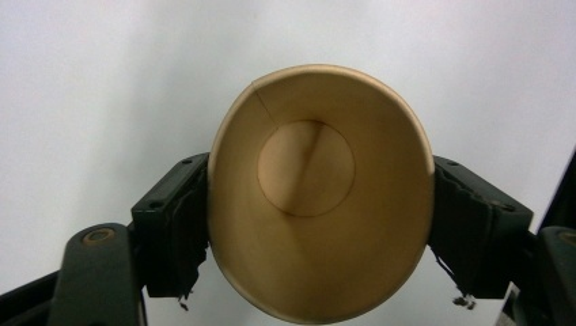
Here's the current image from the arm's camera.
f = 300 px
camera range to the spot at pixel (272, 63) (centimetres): 17.8
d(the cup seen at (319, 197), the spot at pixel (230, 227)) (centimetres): 7.3
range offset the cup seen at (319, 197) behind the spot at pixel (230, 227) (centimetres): 6.4
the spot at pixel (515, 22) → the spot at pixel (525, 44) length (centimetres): 1.4
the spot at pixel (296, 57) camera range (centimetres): 17.8
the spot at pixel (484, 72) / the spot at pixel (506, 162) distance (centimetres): 5.8
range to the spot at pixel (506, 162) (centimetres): 18.3
